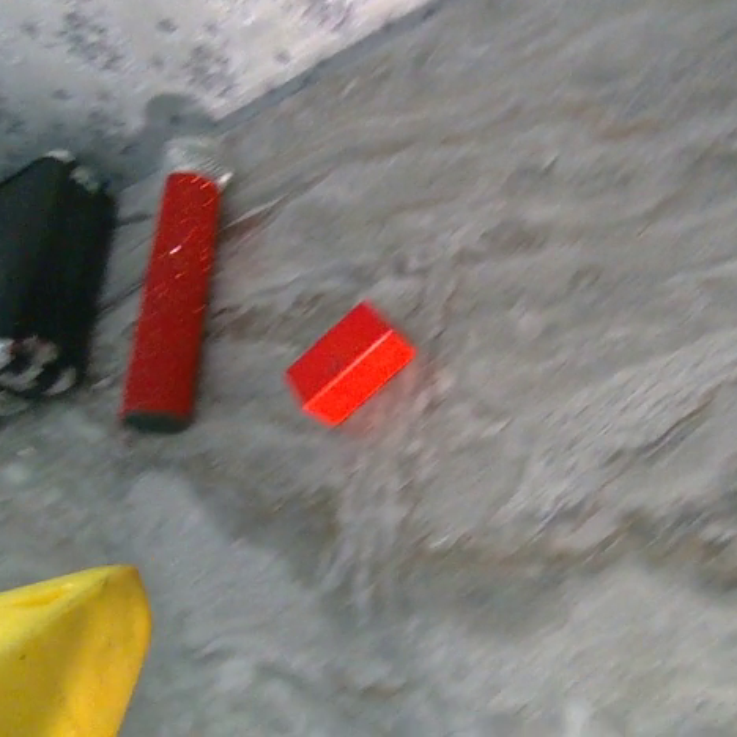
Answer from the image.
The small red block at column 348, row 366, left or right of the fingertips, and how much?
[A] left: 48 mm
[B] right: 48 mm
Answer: [A]
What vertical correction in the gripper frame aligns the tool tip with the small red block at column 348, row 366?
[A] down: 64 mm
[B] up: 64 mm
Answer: [A]
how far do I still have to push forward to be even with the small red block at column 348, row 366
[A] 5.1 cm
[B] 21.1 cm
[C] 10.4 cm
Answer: [B]
